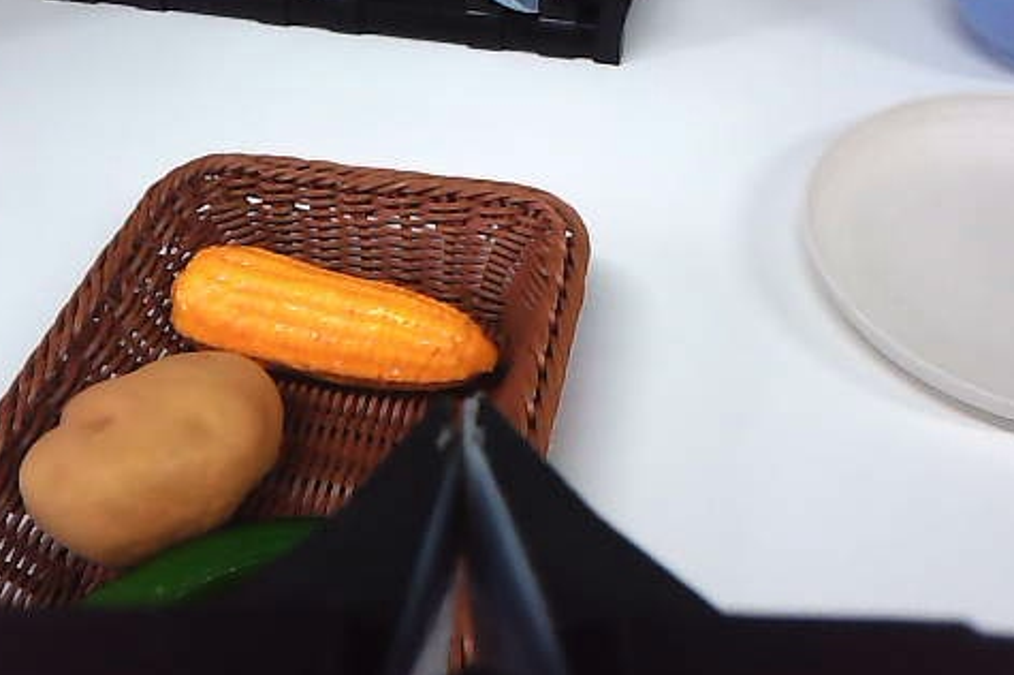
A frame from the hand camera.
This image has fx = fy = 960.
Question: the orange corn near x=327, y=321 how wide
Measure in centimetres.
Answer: about 4.2 centimetres

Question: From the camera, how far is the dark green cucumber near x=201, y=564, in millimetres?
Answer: about 318 millimetres

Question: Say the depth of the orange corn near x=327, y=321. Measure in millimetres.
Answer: about 373 millimetres

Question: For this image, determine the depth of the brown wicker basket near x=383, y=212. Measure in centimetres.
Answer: about 42.0 centimetres

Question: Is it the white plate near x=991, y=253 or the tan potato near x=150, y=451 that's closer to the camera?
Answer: the tan potato

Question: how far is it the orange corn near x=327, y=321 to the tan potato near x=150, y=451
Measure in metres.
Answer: about 0.085 metres

